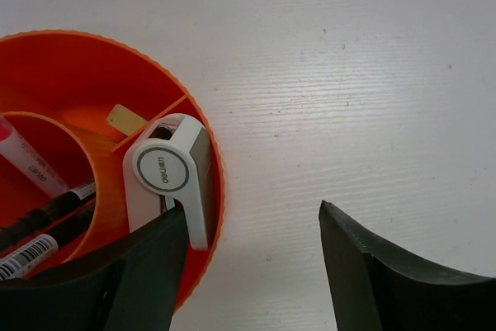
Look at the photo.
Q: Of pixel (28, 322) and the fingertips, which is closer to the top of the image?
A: the fingertips
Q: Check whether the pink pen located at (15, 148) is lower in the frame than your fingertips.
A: no
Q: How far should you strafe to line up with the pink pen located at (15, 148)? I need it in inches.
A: left: 3.5
